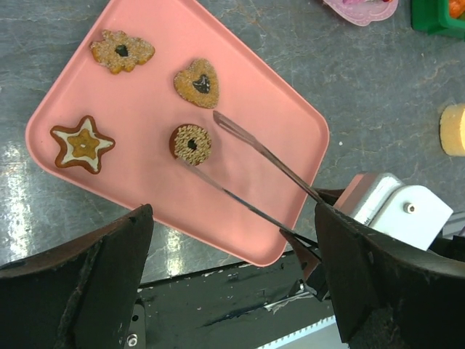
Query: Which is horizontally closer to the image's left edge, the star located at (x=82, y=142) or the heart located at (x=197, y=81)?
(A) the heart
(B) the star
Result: B
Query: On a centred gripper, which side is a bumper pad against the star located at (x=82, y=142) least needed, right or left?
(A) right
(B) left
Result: A
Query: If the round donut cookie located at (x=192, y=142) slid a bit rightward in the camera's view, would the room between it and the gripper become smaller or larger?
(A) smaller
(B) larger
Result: A
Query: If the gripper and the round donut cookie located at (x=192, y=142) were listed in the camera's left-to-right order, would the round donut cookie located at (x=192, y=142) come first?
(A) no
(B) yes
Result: B
